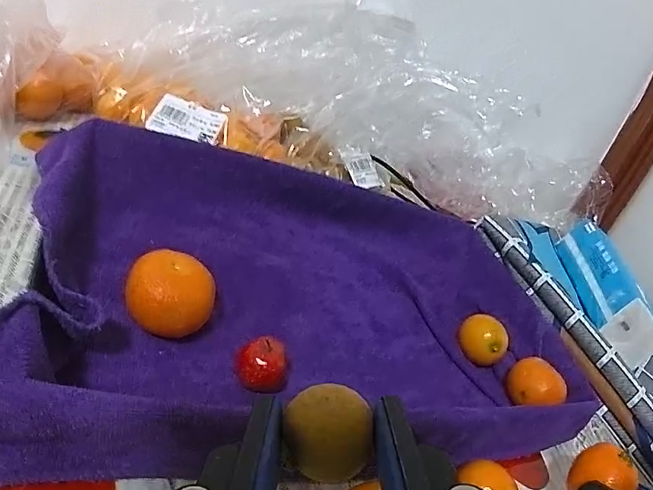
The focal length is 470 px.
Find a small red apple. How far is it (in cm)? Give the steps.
Position in the image: (260, 365)
Edges: (235, 364), (287, 364)
Apparent size = 287 − 235 = 52 px
Physical size ≈ 2.2 cm
Depth = focal length × physical size ÷ apparent size = 470 × 2.2 ÷ 52 = 19.9 cm
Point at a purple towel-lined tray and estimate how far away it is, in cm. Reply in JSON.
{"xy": [350, 248], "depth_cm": 33.5}
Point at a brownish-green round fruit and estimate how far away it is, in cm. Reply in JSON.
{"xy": [329, 433], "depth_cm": 10.7}
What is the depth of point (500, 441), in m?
0.222
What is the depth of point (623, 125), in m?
0.622
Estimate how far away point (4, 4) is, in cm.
16.4
